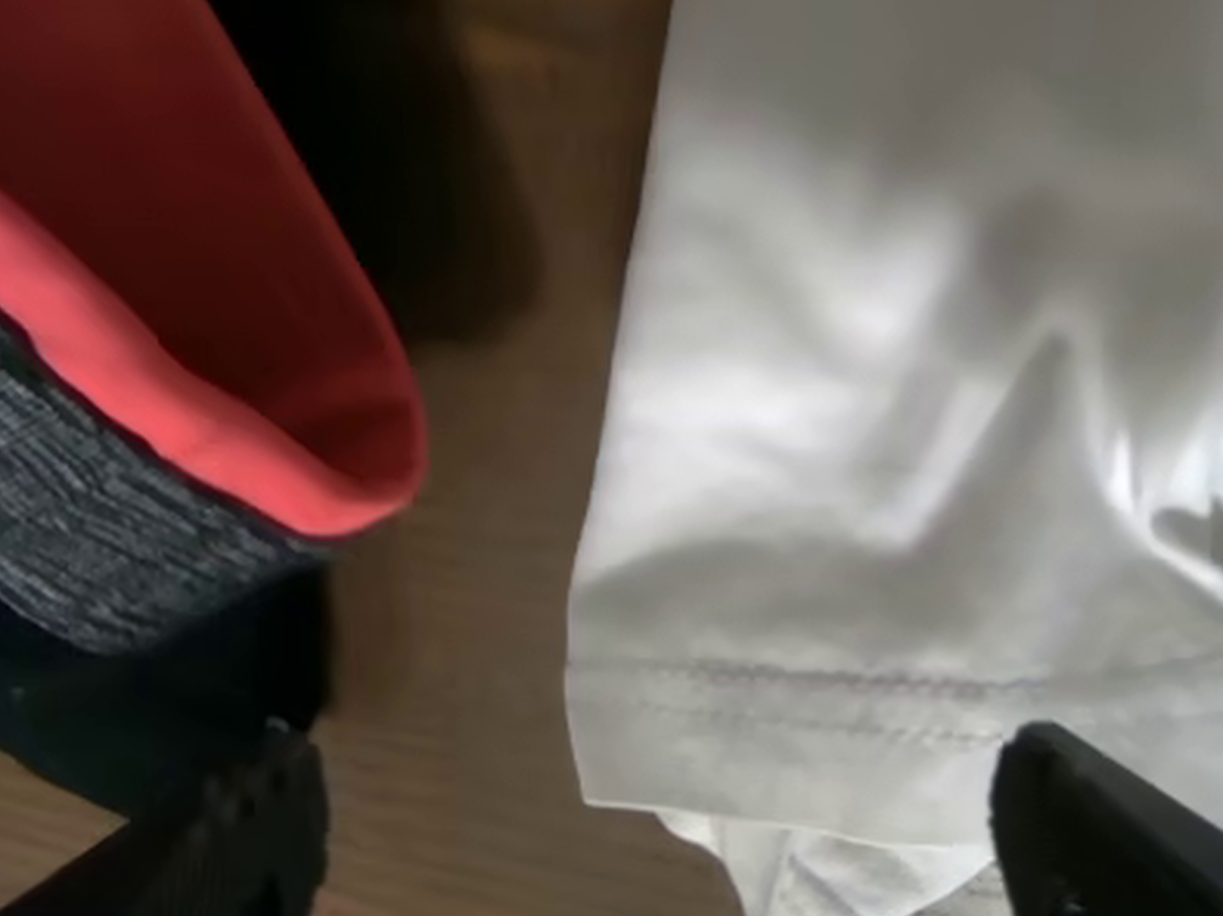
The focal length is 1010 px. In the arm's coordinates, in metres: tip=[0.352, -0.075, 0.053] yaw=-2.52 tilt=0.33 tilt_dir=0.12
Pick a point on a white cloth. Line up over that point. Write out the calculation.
White cloth: pixel (907, 557)
Where the gripper would land: (775, 537)
Error right in the picture ≈ 0.019 m
Error up in the picture ≈ 0.000 m
Picture right, in the arm's axes = (cos(yaw), sin(yaw)) = (cos(-2.52), sin(-2.52)) = (-0.813, -0.582)
Picture up, in the arm's axes = (-sin(yaw), cos(yaw)) = (0.582, -0.813)
Move = error right × picture right + error up × picture up = 0.019 × (-0.813, -0.582) + 0.000 × (0.582, -0.813) = (-0.015, -0.011) m
New position = tip + move = (0.352, -0.075) + (-0.015, -0.011) = (0.337, -0.086) m
Distance to move = √((-0.015)² + (-0.011)²) = 0.019 m
Already lined up (within 0.02 m)? 0.019 < 0.02, so yes
